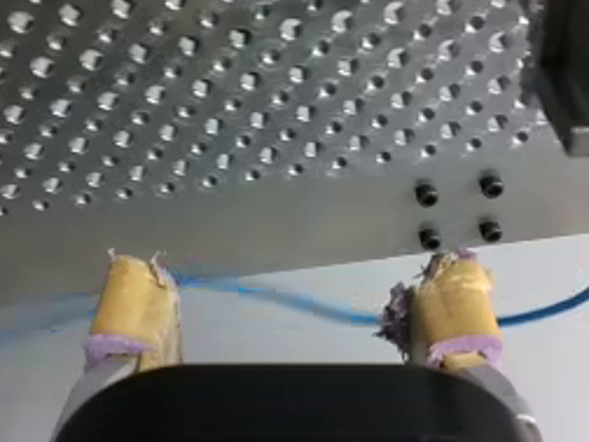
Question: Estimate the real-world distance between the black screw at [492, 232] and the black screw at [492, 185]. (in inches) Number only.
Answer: 1.4

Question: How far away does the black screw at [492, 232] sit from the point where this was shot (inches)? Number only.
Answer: 13.5

